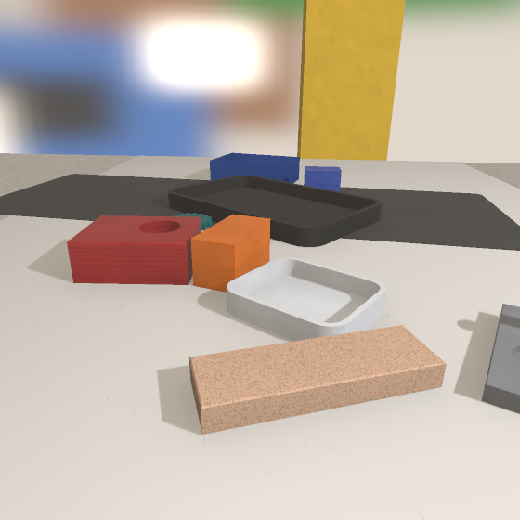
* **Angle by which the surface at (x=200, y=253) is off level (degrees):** 90
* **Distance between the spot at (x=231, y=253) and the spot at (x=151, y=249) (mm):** 65
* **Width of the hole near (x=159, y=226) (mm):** 37
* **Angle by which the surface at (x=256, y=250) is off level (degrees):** 90
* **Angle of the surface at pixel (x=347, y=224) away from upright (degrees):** 0
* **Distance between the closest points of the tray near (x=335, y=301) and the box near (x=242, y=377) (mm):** 5
